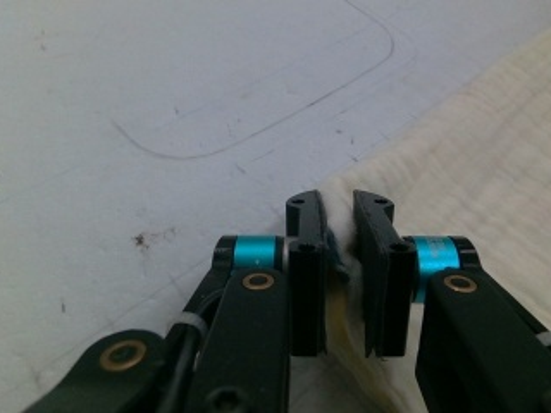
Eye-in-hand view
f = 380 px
the spot at (x=314, y=295) vs the spot at (x=495, y=138) closest: The spot at (x=314, y=295)
farther one between the spot at (x=312, y=42) and the spot at (x=526, y=269): The spot at (x=312, y=42)
which farther the spot at (x=162, y=43) vs the spot at (x=19, y=207): The spot at (x=162, y=43)
camera depth of the spot at (x=515, y=135): 158 mm
